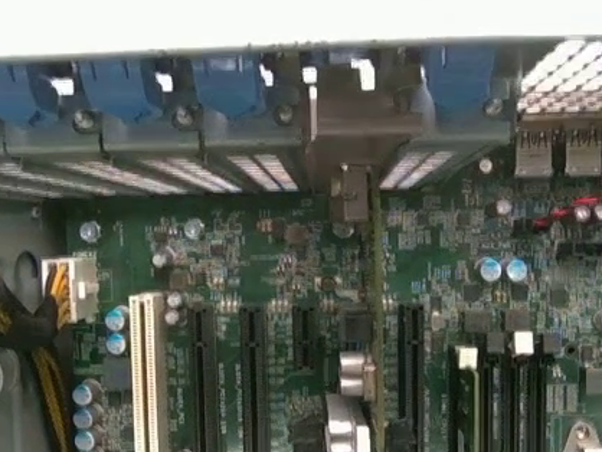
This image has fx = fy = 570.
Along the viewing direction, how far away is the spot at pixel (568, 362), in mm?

214

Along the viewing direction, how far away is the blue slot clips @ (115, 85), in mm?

103

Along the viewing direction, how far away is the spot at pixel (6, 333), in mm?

162

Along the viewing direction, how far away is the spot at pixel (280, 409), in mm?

220

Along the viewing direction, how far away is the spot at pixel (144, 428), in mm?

210

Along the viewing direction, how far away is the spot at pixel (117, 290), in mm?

225

